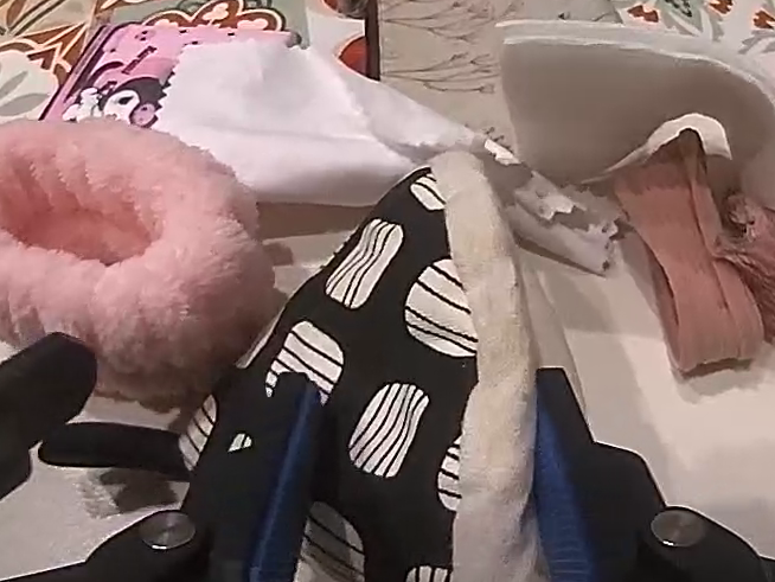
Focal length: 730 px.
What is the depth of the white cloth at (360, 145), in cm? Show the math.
True size: about 12.4 cm
Edge pixels: (164, 93), (607, 212)
Apparent size = sqrt((607 - 164)^2 + (212 - 93)^2) = 459 px
Distance from the camera = focal length * true size / apparent size = 730 * 12.4 / 459 = 19.7 cm
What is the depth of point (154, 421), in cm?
16.3
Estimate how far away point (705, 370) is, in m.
0.163
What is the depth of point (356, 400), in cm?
12.1
